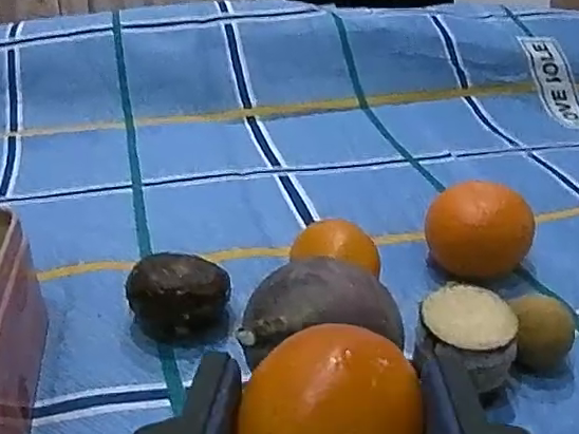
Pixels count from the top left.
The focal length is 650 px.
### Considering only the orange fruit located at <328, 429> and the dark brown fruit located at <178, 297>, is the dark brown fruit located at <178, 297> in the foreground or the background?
the background

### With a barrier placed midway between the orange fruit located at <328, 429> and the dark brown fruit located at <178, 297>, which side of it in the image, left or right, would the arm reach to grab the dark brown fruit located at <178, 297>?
left

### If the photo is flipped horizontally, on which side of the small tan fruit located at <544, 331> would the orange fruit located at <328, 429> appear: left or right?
right

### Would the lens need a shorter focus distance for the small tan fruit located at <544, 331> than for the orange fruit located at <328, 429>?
no

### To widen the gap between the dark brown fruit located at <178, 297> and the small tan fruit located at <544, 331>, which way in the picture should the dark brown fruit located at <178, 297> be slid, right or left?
left

